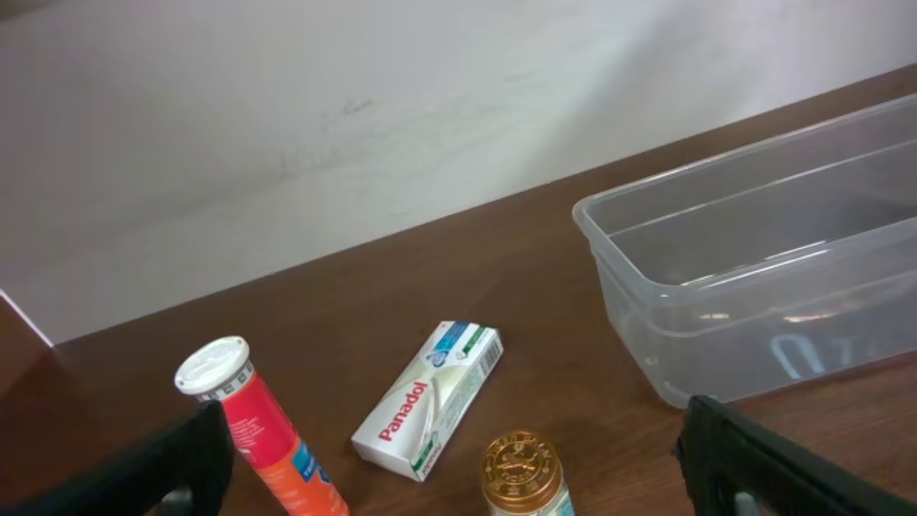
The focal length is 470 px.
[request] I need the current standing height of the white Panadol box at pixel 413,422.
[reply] 3.2 cm.
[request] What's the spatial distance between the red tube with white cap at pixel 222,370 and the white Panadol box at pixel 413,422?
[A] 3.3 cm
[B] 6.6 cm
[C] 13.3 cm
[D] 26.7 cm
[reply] C
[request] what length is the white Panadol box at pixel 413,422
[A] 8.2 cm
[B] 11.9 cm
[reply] B
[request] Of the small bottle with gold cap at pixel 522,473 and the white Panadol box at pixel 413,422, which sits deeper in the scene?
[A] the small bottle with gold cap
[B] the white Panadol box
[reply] B
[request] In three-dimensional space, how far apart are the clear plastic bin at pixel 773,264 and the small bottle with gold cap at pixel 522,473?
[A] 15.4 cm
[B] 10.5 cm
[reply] A
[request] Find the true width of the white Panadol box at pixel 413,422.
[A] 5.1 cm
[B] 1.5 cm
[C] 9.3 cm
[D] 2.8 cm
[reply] A
